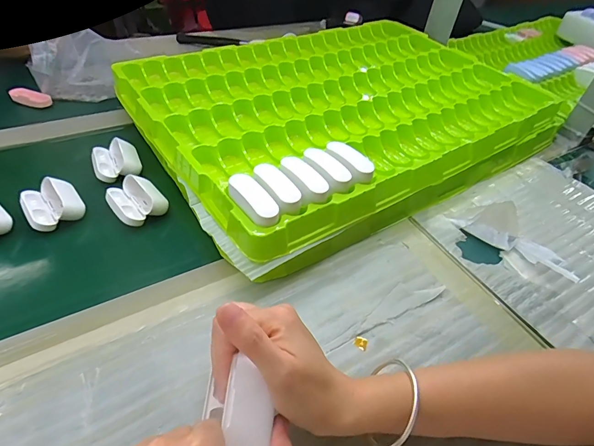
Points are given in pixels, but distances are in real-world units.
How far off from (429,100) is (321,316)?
1.383 ft

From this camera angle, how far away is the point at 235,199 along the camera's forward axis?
345 mm

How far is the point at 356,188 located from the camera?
1.267ft

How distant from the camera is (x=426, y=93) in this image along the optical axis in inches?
23.38

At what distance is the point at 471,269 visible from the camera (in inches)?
15.79

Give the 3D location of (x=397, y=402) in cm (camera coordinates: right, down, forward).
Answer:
(6.5, 11.6, 23.8)

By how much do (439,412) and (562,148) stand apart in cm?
55.7

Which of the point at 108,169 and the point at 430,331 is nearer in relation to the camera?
the point at 430,331

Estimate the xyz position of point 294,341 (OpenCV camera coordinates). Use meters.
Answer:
(-0.001, 0.073, 0.227)

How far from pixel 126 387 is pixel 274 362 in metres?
0.148

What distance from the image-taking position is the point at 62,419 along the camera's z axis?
0.868 ft

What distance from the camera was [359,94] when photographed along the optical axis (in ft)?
1.910

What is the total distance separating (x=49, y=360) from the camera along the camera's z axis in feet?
0.965

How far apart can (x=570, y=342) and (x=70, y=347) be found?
1.465 feet

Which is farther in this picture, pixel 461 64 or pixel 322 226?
pixel 461 64

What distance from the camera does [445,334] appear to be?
0.338 m

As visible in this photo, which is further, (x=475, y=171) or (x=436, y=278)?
(x=475, y=171)

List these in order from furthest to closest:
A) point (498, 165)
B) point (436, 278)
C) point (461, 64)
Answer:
point (461, 64), point (498, 165), point (436, 278)

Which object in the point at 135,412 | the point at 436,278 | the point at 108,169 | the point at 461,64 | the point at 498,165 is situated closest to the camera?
the point at 135,412

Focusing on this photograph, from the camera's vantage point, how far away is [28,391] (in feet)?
0.902

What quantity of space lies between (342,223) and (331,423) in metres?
0.198

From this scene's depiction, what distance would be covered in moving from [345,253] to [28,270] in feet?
1.048

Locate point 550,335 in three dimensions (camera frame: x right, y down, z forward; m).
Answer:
(0.240, 0.107, 0.347)
